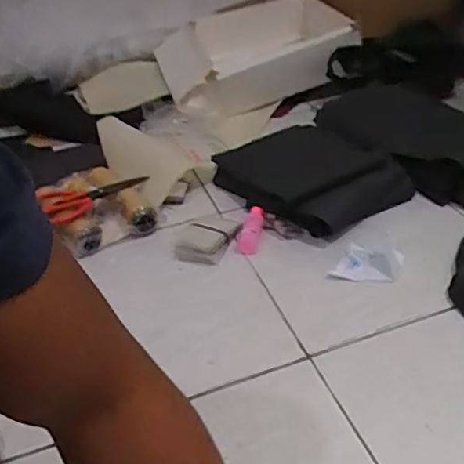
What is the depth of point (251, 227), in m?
0.93
